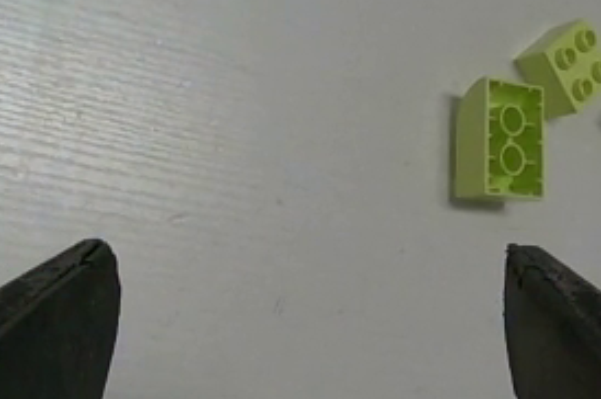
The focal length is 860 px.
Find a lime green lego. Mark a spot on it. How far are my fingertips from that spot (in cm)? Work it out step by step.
Where the fingertips would meet: pixel (307, 263), depth ≈ 14.9 cm
Lime green lego: pixel (499, 137), depth ≈ 35.1 cm
Forward = object depth - fingertip depth = 35.1 - 14.9 = 20.2 cm
Right of the fingertips ≈ 7.0 cm
Down from the fingertips ≈ -2.9 cm
Distance = sqrt(forward^2 + right^2 + down^2) = sqrt(20.2^2 + 7.0^2 + (-2.9)^2) = 21.6 cm
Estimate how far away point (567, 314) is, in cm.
10.7
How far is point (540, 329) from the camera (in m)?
0.121
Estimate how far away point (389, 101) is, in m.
0.345
